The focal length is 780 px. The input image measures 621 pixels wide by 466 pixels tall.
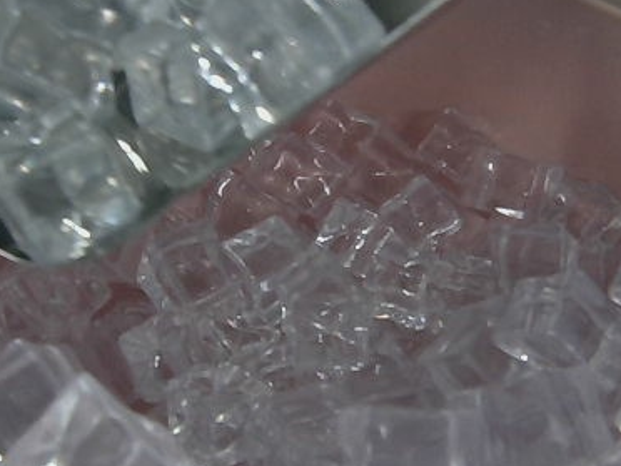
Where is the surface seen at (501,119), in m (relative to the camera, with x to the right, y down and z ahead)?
(0.060, -0.036, 0.243)

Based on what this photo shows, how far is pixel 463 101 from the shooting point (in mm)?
245

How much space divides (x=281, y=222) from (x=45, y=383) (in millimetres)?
94

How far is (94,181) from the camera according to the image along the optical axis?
0.468 feet

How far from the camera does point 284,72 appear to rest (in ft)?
0.451

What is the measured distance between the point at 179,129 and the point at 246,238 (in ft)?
0.277

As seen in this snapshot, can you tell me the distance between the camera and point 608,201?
0.737ft

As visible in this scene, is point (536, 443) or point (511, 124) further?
point (511, 124)

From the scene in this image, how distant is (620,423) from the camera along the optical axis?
15.9cm

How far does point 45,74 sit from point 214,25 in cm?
3.3

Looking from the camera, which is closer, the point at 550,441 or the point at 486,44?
the point at 550,441

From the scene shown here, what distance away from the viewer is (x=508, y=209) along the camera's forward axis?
0.769ft

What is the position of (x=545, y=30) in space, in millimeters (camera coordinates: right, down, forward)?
(68, -58, 223)

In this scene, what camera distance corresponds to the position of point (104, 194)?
143mm

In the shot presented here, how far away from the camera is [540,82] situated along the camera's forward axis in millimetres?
230

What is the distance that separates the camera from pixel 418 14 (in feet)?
0.498

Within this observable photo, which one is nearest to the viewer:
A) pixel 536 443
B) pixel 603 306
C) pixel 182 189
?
pixel 182 189

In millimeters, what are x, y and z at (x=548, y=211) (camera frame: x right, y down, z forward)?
(70, -6, 230)

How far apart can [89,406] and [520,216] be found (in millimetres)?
143

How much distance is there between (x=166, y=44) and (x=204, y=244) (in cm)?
8.5

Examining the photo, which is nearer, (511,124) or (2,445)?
(2,445)

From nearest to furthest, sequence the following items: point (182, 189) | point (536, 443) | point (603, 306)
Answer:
point (182, 189)
point (536, 443)
point (603, 306)
